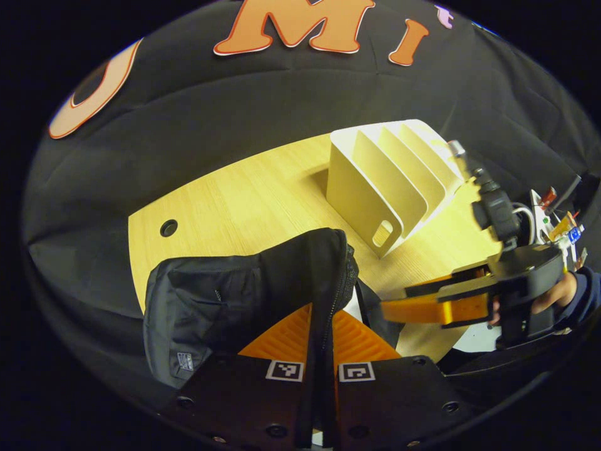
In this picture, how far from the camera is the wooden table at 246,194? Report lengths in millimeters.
525 millimeters

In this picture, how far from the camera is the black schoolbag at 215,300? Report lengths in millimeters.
289 millimeters

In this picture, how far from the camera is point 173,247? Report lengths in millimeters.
436 millimeters

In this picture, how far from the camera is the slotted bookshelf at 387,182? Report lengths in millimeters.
387 millimeters

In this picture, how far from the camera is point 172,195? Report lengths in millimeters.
530 millimeters

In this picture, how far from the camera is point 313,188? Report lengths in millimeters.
532 millimeters

